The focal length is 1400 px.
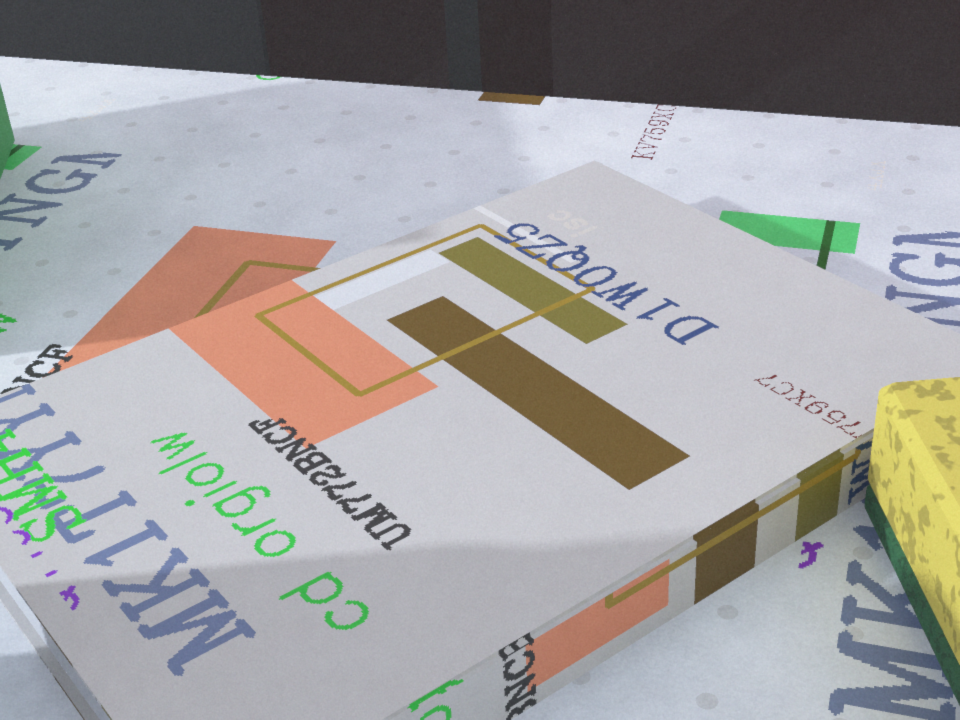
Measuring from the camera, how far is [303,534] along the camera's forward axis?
0.257m

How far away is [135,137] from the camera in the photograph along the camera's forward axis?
1.487 ft

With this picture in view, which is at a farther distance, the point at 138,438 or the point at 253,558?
the point at 138,438

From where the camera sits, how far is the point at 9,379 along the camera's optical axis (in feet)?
1.104

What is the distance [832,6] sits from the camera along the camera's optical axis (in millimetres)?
2307

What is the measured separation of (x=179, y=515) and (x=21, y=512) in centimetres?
3.1

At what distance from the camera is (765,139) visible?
0.428 m

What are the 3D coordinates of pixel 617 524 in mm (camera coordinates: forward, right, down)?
(255, 25, 30)

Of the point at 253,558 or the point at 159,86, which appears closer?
the point at 253,558

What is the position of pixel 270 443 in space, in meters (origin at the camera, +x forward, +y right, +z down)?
(0.282, -0.042, 0.017)

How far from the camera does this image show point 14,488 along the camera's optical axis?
0.897 feet

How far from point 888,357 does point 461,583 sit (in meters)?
0.111

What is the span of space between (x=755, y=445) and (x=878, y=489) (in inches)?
0.97

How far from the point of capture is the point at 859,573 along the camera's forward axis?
0.265m

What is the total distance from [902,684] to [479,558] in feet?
0.250

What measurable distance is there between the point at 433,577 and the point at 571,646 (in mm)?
27

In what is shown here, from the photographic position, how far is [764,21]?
7.431 feet

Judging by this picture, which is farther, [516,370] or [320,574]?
[516,370]

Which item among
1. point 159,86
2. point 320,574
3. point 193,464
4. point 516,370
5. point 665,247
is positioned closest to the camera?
point 320,574

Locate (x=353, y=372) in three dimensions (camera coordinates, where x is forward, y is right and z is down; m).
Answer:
(0.302, -0.027, 0.003)

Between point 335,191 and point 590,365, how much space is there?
0.141m

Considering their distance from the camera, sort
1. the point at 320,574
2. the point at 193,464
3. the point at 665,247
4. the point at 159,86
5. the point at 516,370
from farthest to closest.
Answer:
the point at 159,86, the point at 665,247, the point at 516,370, the point at 193,464, the point at 320,574

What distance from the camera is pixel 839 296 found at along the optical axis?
0.318 m
